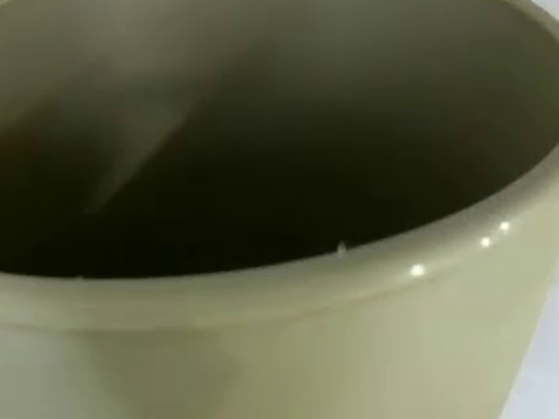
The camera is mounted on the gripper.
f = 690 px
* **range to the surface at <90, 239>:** 4.5 inches
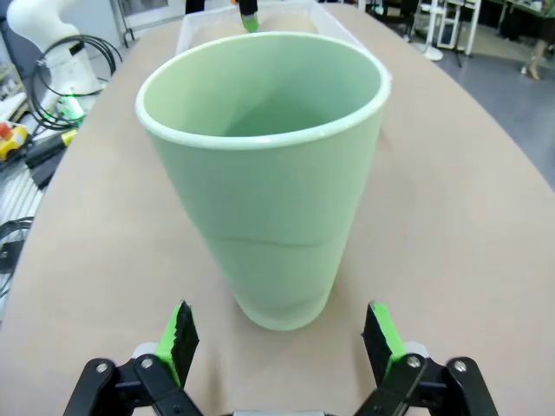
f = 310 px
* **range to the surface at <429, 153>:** 12.1 inches
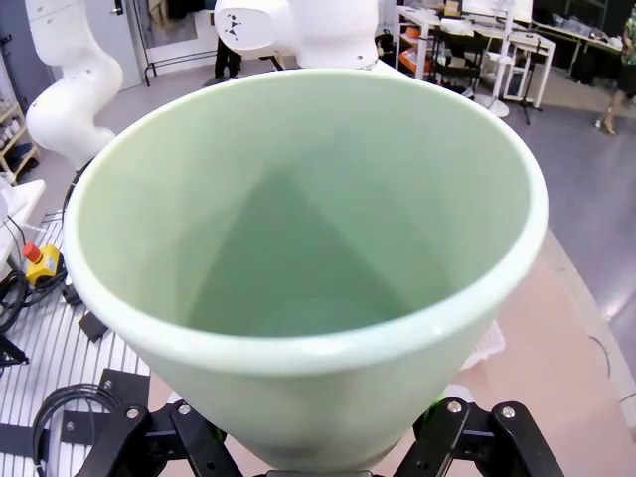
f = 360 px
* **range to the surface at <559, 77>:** 140.7 inches
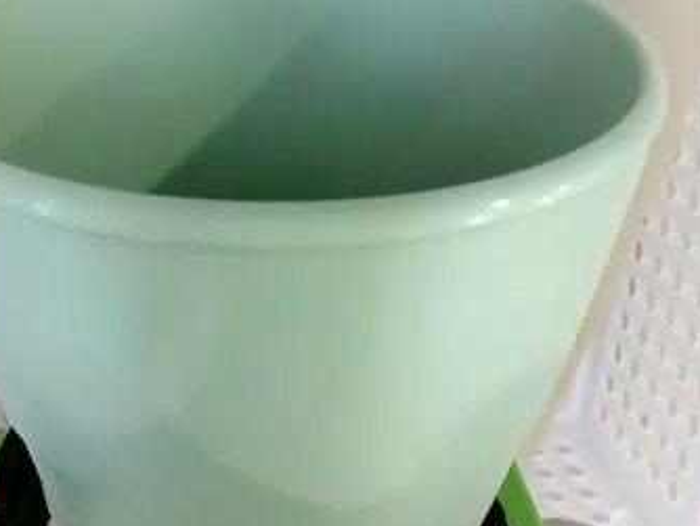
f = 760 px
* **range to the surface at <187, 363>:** 2.5 inches
